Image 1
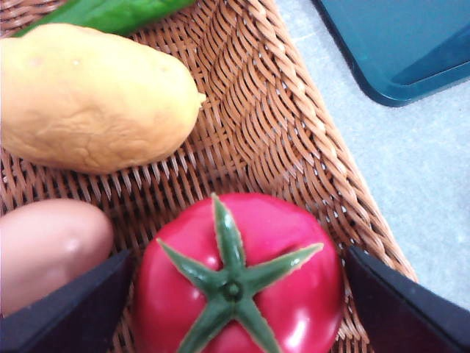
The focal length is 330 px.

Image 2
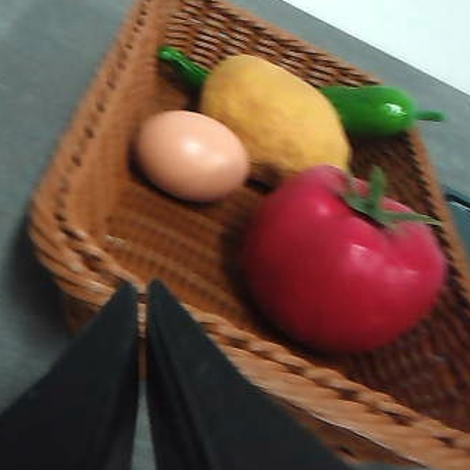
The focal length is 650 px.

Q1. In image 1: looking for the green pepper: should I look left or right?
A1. left

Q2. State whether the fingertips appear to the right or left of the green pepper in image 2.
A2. left

